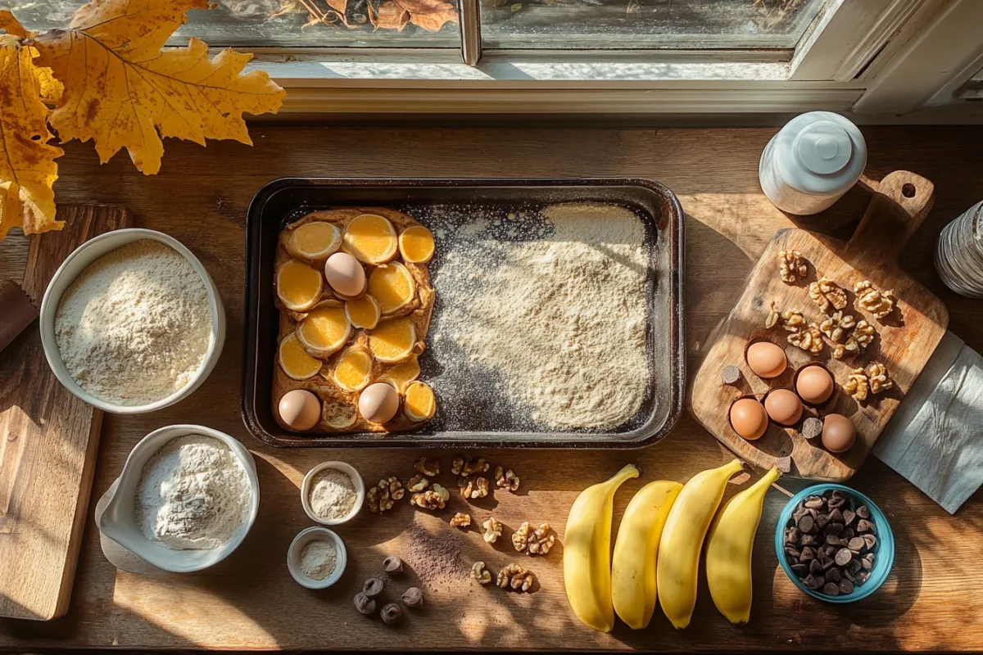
Q: Q: distance between the white ceramic bowl at [70, 277] and the ripe banana at [593, 551]?
A: ~60.1 centimetres.
Q: Please compute the straight-line distance between the bunch of bananas at [662, 548] and the baking pan at [442, 382].
A: ~28.2 centimetres.
Q: What's the depth of the bunch of bananas in this frame?
A: ~101.9 centimetres.
Q: Guess how far the white ceramic bowl at [70, 277] is from the lens.
A: ~102.3 centimetres.
Q: how far between the blue bowl at [879, 549] and the bowl of flour at [131, 322]
A: ~78.2 centimetres.
